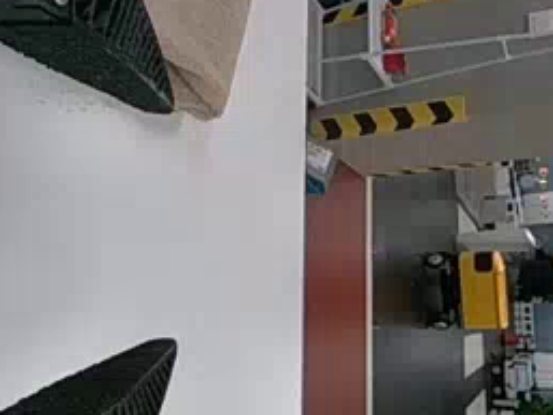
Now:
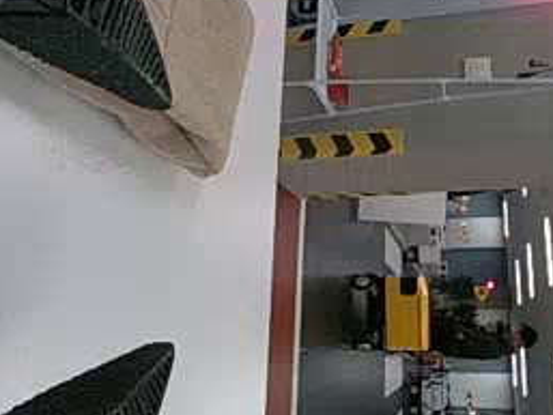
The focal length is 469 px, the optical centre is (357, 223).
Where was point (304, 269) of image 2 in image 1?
[373, 249]
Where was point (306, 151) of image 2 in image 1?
[366, 126]
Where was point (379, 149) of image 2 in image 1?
[440, 118]
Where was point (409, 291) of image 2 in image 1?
[485, 267]
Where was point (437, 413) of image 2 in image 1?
[522, 394]
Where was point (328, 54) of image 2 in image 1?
[381, 25]
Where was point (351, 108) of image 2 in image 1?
[409, 78]
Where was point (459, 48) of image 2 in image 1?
[521, 2]
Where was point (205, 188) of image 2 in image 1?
[215, 136]
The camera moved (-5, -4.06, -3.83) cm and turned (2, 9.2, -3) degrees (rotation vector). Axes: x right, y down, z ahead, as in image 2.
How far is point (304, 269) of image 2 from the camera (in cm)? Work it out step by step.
In image 1: (373, 249)
Lens distortion: small
With the camera's turn undone = (373, 249) rotated by (-2, -9.2, 3) degrees = (296, 265)
Disparity in x = 296 − 304 = -8 px, too small to triangulate
Depth by eye ≈ 324.9 cm
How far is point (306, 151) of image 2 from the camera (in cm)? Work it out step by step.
In image 1: (366, 126)
Lens distortion: small
With the camera's turn undone = (366, 126) rotated by (-2, -9.2, 3) degrees = (295, 141)
Disparity in x = 295 − 306 = -11 px
Pixels from centre = 295 − 357 = -62 px
Depth = (focal length × move right − pixels from centre × move ahead) / disparity = (469 × (-5) − (-62) × (-3.83)) / (-11) = (-2345 − 237.46) / (-11) = -2582.46 / (-11) = 234.8 cm
